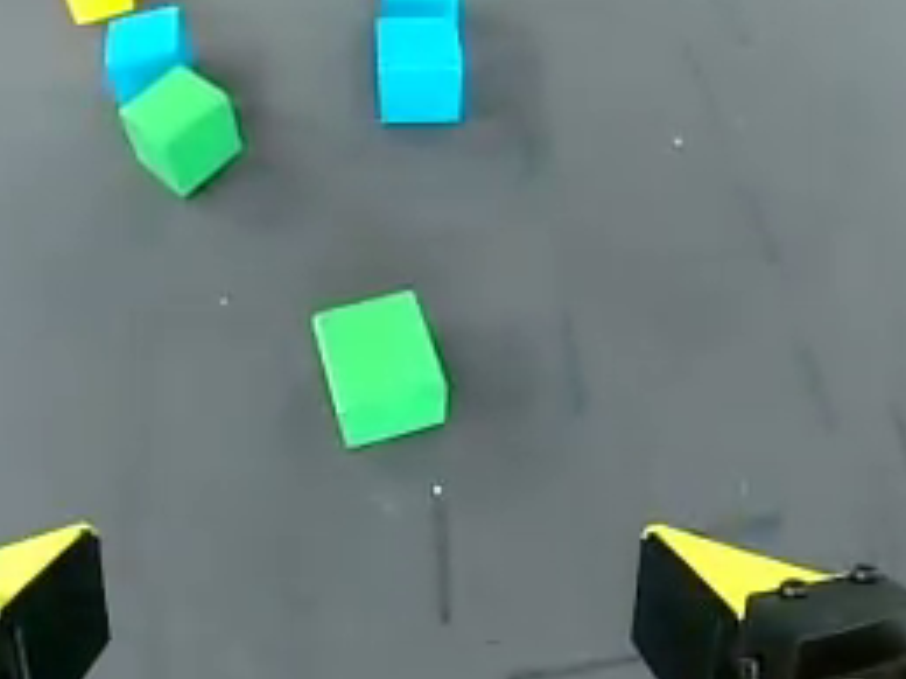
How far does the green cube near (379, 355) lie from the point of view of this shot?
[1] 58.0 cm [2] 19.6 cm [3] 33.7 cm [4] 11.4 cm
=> 2
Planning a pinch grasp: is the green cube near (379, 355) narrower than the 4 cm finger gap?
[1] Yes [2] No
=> 1
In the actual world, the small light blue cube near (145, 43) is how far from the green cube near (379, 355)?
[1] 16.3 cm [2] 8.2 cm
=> 1
